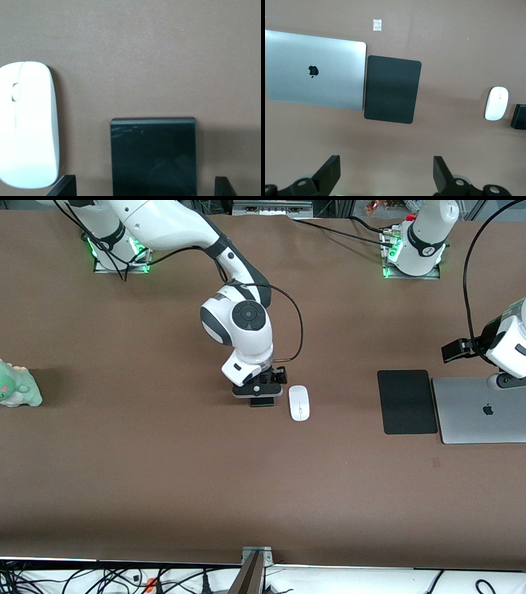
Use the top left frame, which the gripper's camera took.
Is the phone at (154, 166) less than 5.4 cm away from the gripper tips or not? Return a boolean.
true

